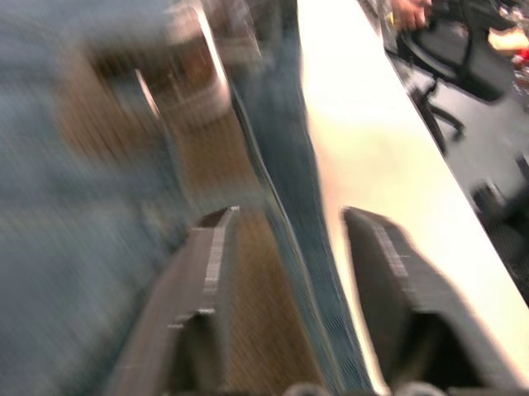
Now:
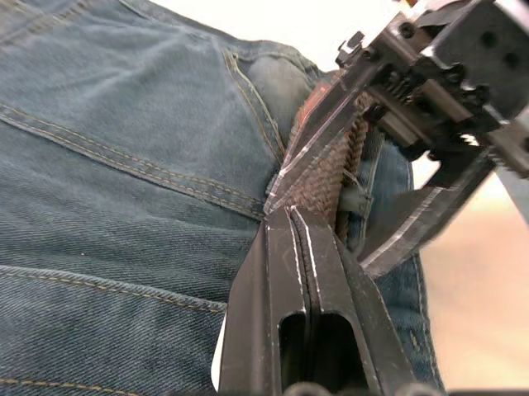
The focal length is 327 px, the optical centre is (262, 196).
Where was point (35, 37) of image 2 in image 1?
out of view
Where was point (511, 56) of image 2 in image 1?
out of view
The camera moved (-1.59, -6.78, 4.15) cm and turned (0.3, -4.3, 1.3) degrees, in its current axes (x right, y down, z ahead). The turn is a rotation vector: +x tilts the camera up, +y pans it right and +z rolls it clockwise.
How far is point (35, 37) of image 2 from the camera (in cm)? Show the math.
Match in image 1: out of view, so can't triangulate
Estimated depth: about 21.6 cm
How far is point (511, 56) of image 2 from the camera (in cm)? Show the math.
Match in image 1: out of view, so can't triangulate
Estimated depth: about 9.7 cm
